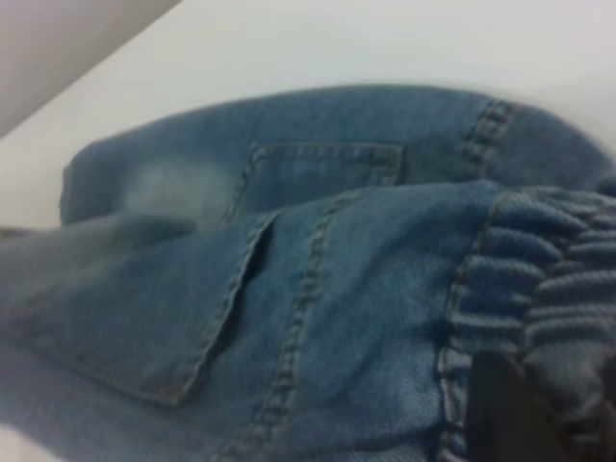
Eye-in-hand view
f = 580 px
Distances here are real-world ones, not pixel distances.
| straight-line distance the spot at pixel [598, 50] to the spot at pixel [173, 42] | 34 cm |
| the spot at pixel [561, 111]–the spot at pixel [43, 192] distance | 54 cm |
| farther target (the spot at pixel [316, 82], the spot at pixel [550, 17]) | the spot at pixel [316, 82] |
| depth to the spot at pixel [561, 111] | 23 cm |
